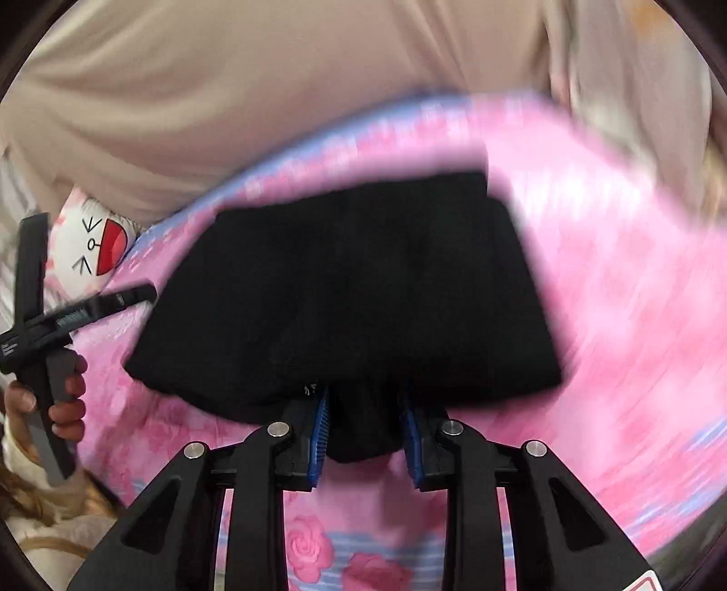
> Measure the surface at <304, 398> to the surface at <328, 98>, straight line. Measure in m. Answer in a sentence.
Between the surface at <304, 398> and the surface at <328, 98>, the distance is 0.553 meters.
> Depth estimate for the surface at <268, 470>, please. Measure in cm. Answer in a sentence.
The camera is separated from the surface at <268, 470> by 5.9 centimeters.
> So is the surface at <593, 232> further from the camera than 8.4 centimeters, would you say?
yep
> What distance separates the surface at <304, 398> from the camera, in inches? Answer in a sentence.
From where the picture was taken, the surface at <304, 398> is about 3.8 inches away.
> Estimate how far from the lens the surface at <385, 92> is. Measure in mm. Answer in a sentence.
The range from the camera to the surface at <385, 92> is 443 millimeters.
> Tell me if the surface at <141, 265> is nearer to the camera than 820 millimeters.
yep
